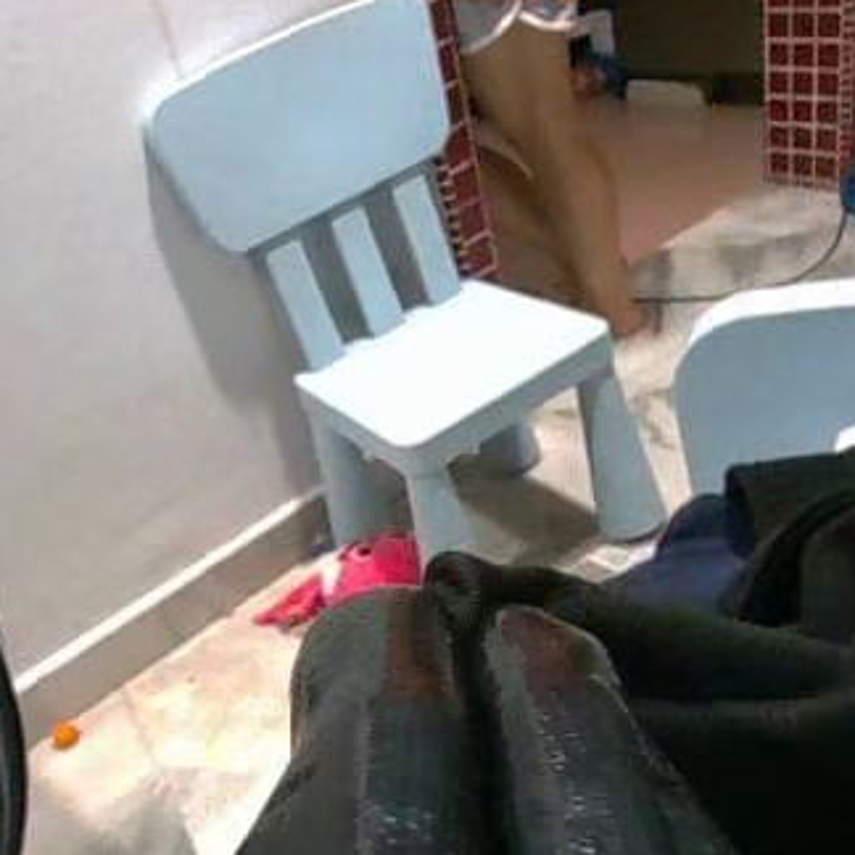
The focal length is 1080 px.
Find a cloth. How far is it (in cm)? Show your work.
Location: (484, 11)
Opposite edges: (455, 22), (573, 22)
Size in pixels = 573 - 455 = 118 px
Physical size: about 14.9 cm
Distance from the camera = focal length * physical size / size in pixels = 1080 * 14.9 / 118 = 136.4 cm
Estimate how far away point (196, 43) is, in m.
1.15
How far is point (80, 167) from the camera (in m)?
1.13
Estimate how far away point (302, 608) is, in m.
1.38
